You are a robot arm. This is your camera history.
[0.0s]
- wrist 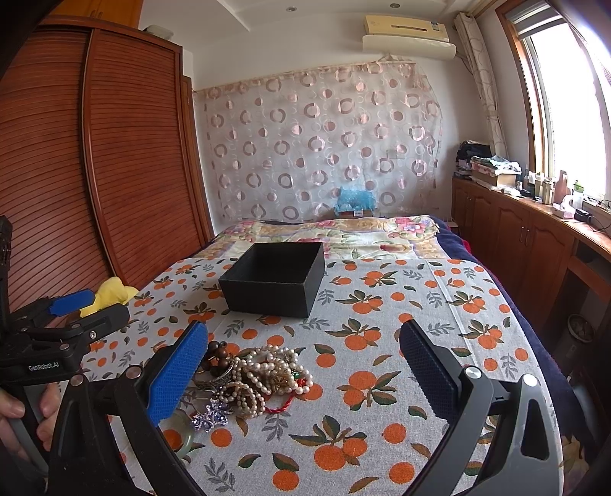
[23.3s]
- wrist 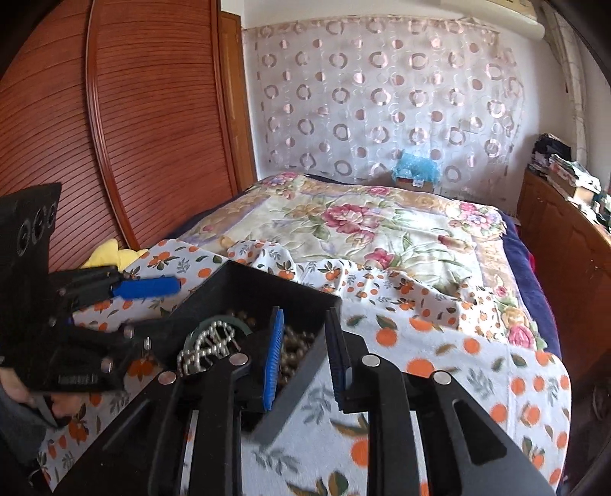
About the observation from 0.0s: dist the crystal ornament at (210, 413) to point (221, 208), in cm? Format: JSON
{"estimate_cm": 237.5}

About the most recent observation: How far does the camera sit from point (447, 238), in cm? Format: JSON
{"estimate_cm": 82.6}

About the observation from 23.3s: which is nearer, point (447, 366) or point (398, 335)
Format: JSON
{"estimate": "point (447, 366)"}

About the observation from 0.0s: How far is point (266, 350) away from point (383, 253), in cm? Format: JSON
{"estimate_cm": 92.7}

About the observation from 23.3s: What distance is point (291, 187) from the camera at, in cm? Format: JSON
{"estimate_cm": 126.2}

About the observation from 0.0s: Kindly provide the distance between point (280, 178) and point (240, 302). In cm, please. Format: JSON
{"estimate_cm": 197.4}

